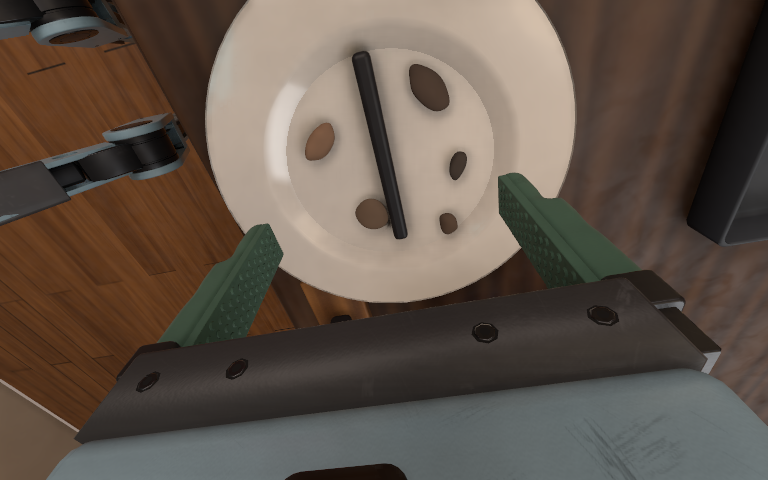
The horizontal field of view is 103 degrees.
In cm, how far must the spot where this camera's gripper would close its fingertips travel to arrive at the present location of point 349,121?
10.3

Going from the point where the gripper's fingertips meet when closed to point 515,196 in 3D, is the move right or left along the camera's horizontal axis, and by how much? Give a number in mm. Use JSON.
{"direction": "right", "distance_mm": 52}

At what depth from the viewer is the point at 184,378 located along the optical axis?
6.5 cm

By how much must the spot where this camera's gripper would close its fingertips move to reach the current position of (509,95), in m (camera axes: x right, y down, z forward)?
(0.083, -0.083, 0.050)

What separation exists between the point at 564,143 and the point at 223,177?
247 mm

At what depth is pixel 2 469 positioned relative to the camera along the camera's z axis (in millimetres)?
1712

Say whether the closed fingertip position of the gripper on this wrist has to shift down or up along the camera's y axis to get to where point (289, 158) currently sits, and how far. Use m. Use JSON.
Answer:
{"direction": "up", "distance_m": 0.051}

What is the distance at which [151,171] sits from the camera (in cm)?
56.6

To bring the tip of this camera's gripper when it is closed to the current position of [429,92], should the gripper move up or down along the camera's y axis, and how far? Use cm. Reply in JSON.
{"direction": "up", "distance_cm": 8.6}

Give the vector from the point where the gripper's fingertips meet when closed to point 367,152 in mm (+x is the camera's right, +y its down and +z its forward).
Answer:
(-12, -55, 80)

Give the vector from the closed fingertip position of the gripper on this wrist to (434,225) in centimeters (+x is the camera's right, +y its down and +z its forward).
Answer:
(4.4, -0.2, 11.5)

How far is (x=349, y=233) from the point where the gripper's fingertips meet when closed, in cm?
12.3

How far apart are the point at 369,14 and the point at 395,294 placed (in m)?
0.217

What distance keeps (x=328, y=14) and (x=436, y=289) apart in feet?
0.737

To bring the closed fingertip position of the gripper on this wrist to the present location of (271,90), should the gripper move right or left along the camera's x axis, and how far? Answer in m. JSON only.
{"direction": "left", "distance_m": 0.072}

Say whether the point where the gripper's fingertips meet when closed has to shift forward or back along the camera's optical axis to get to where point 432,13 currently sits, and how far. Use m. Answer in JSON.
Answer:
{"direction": "forward", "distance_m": 0.026}

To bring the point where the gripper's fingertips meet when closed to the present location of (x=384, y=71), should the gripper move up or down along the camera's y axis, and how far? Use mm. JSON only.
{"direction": "up", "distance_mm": 100}

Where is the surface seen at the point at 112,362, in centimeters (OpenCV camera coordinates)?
(-145.9, 65.8, 166.4)

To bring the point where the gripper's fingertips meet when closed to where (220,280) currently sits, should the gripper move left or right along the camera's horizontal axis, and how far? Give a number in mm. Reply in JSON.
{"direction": "left", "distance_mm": 61}

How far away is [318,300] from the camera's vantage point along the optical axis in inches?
12.00
